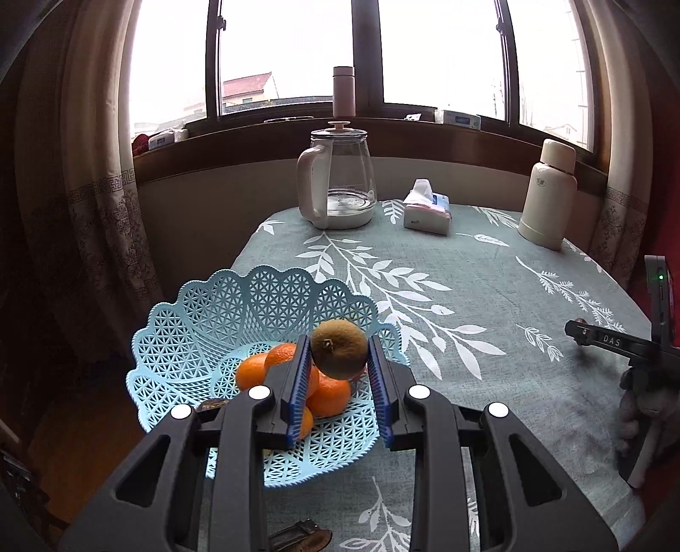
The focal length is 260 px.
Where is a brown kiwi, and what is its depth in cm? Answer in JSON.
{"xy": [339, 355], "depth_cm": 11.0}
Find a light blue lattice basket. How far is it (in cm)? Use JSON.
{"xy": [221, 314], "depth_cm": 24.8}
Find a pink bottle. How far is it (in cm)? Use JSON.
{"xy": [343, 91], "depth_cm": 59.9}
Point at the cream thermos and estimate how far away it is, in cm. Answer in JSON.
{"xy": [548, 195], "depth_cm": 41.1}
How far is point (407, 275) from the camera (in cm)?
36.3
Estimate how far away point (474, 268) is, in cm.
37.6
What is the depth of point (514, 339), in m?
0.254
